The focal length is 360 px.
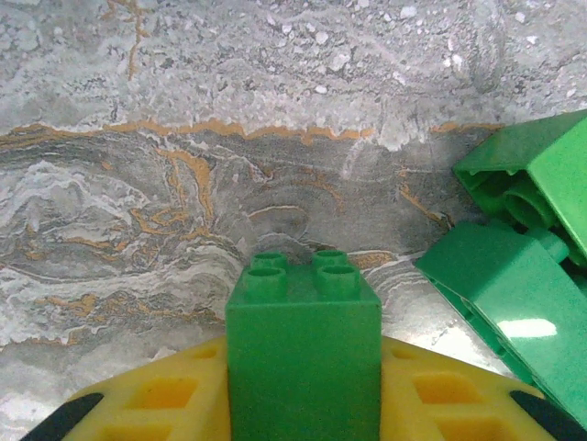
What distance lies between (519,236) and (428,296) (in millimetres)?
36

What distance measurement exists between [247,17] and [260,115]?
25 mm

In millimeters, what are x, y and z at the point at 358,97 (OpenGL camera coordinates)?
(17, 34, -99)

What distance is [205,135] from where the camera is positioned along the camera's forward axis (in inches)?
3.83

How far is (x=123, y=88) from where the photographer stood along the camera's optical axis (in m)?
0.095

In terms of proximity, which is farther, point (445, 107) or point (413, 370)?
point (445, 107)

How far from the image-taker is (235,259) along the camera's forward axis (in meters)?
0.102

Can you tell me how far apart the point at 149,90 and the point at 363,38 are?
59 millimetres

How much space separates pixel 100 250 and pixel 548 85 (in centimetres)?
13.4

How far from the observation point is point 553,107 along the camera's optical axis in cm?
10.2

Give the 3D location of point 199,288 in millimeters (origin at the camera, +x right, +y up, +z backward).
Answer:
(-28, -19, -102)

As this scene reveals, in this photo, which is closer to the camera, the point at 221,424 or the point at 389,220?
the point at 221,424

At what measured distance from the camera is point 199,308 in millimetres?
103

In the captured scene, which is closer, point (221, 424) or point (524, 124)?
point (221, 424)

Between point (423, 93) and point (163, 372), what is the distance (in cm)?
9.4

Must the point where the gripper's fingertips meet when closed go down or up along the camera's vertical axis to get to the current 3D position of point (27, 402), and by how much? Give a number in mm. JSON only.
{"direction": "down", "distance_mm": 18}

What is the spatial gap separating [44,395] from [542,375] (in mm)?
131

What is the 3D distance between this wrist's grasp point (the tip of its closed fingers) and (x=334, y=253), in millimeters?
28

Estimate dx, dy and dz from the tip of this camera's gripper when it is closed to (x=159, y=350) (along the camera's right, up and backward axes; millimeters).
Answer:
(-42, -3, -11)

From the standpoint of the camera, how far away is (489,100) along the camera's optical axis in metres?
0.101

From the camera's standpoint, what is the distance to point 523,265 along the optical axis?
7.4cm

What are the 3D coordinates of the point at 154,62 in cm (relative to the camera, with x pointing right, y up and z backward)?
(-3.8, 4.2, -9.4)

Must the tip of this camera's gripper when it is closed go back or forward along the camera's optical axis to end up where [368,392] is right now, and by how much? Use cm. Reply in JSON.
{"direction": "back", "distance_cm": 1.8}

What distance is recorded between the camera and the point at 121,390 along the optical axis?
6.5 centimetres

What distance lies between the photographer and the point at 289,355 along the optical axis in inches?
2.92
